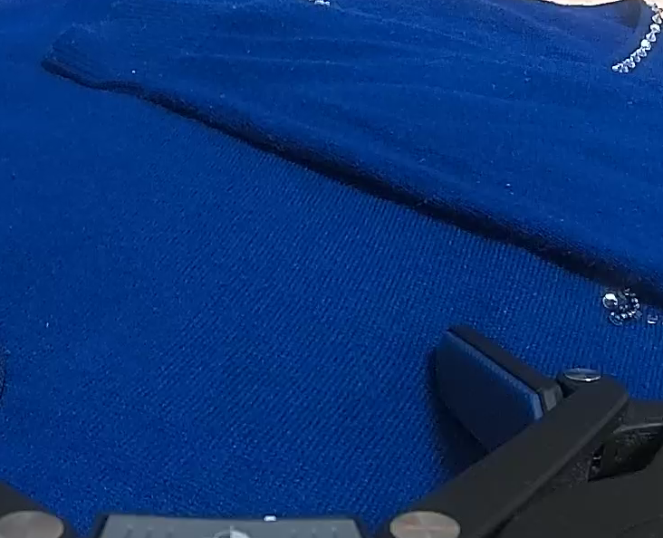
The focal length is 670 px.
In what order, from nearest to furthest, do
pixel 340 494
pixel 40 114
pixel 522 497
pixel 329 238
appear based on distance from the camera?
pixel 522 497 < pixel 340 494 < pixel 329 238 < pixel 40 114

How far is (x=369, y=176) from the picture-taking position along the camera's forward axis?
0.614 ft

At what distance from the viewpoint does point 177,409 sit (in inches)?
5.36

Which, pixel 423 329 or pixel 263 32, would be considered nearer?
pixel 423 329

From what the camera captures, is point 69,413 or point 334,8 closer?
point 69,413

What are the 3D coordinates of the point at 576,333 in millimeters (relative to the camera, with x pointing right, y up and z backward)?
(59, -17, -154)

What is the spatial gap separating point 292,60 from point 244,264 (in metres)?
0.097

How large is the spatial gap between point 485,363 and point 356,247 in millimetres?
63

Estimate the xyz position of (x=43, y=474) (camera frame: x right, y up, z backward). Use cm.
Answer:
(-5.5, -4.3, -12.2)

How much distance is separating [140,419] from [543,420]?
0.083 m

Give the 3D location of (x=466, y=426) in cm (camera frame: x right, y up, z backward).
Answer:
(2.6, -3.0, -12.7)

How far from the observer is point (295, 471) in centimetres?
12.8

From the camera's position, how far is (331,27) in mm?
251

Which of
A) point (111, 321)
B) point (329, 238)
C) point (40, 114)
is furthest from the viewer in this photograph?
point (40, 114)

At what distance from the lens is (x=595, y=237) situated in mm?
167

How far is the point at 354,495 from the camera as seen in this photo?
0.124 meters

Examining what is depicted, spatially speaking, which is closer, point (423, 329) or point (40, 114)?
point (423, 329)

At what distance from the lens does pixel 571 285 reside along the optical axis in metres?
0.165

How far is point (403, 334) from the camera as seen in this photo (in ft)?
0.502

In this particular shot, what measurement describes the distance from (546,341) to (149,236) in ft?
0.336

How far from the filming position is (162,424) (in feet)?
0.437

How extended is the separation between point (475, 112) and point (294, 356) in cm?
10.8

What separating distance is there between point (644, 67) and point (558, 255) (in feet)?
0.435
